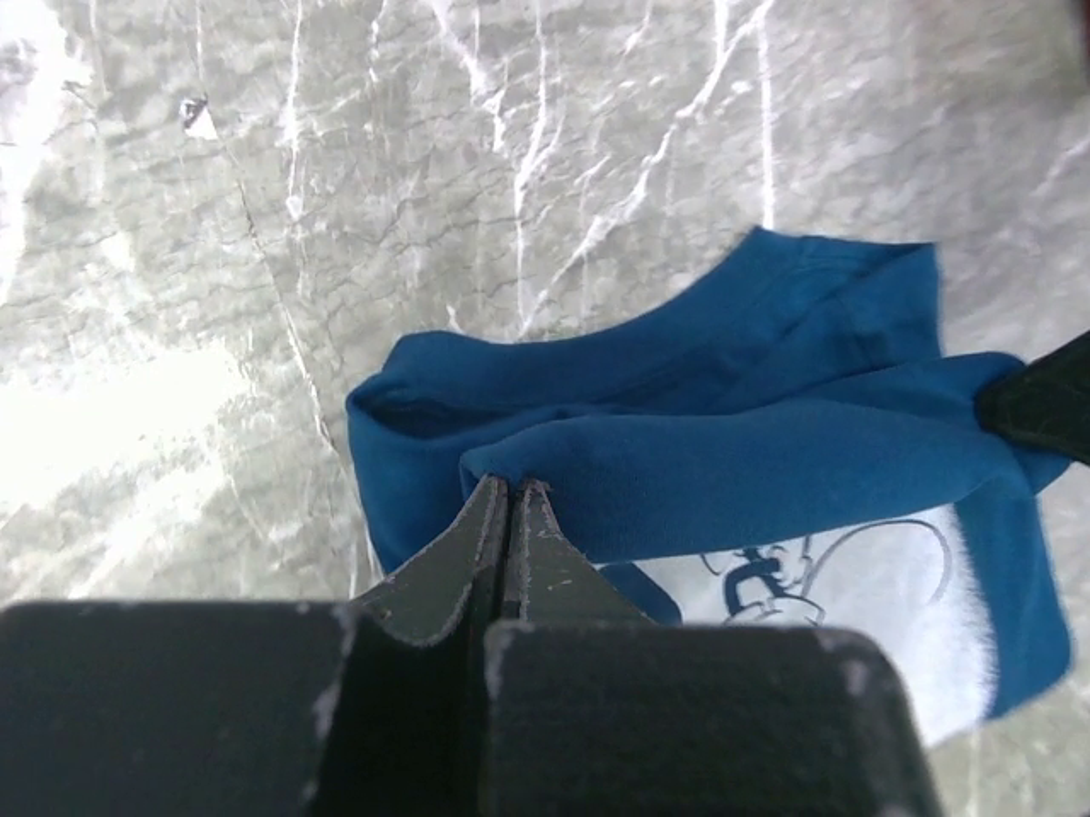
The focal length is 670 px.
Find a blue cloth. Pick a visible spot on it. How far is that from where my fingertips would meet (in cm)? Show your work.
Where the fingertips would meet: at (515, 492), depth ≈ 14.9 cm
Blue cloth: at (762, 451), depth ≈ 19.3 cm
Ahead = object depth - fingertip depth = 19.3 - 14.9 = 4.4 cm
Right of the fingertips ≈ 7.0 cm
Down from the fingertips ≈ -0.6 cm
Straight-line distance = sqrt(ahead^2 + right^2 + down^2) = sqrt(4.4^2 + 7.0^2 + (-0.6)^2) = 8.3 cm
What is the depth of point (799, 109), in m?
0.279
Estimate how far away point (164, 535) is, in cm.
20.5
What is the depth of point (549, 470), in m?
0.167
